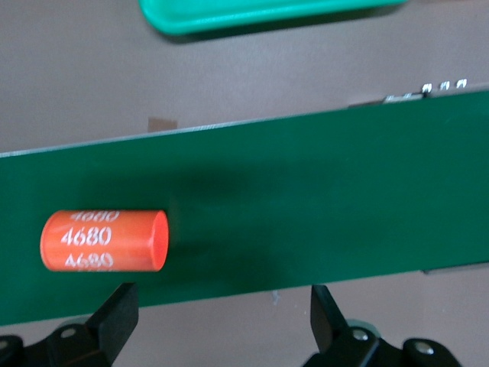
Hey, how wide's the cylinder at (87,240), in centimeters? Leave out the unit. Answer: 4.4
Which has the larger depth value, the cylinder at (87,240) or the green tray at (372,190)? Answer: green tray
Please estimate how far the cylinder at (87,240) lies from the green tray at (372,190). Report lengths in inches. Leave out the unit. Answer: 8.8
